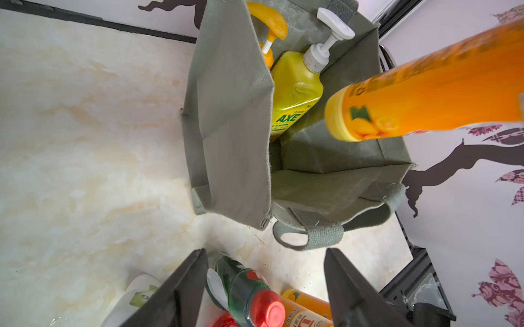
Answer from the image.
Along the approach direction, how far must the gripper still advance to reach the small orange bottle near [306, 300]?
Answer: About 11.8 cm
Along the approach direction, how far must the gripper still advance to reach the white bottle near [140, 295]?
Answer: About 5.2 cm
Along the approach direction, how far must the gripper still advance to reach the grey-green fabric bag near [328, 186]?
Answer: About 17.0 cm
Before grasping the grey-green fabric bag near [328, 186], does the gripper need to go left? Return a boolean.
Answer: False
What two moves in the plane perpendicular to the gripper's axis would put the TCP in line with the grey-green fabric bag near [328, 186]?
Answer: 9.9 cm to the right and 7.8 cm down
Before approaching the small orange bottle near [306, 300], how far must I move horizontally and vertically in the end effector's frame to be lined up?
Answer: 7.5 cm to the right and 26.9 cm down
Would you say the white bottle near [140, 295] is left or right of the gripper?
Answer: Left
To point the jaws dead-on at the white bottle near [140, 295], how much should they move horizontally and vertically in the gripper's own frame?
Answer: 13.5 cm to the left and 13.0 cm down
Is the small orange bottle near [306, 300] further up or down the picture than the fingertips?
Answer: Down
